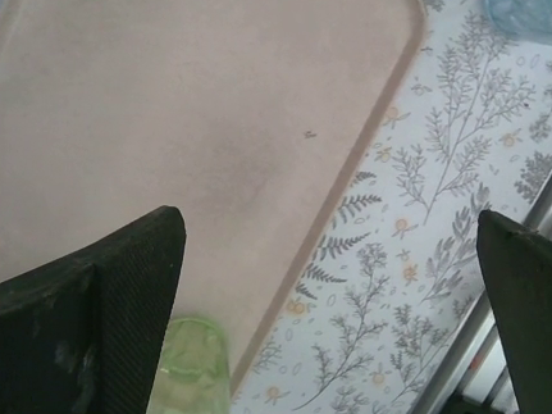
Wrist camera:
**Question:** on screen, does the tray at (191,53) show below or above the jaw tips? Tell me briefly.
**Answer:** The tray at (191,53) appears above the jaw tips in the camera image.

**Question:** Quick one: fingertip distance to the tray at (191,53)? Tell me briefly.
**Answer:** The tray at (191,53) lies roughly 249 millimetres from the fingertips.

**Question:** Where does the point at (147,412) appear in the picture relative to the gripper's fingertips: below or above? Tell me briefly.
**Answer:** The point at (147,412) appears below the gripper's fingertips in the picture.

